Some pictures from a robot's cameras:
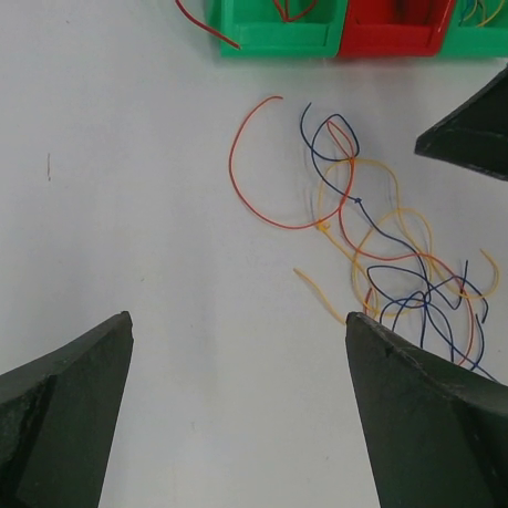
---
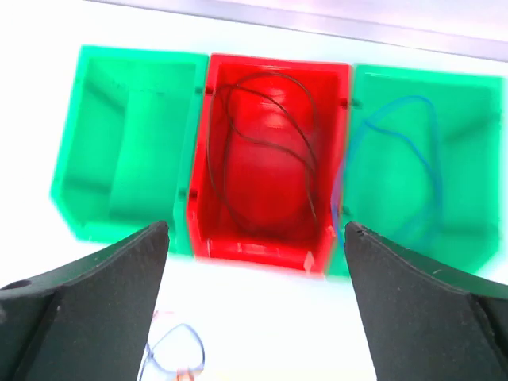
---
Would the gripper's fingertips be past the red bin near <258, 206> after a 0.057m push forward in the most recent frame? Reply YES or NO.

NO

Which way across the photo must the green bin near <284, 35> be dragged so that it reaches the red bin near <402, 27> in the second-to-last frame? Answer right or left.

right

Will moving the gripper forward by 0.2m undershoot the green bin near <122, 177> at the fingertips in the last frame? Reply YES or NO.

NO

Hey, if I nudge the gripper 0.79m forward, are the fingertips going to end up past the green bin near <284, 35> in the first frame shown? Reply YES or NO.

YES

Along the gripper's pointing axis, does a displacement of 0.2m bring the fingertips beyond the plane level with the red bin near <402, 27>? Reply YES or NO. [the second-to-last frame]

NO

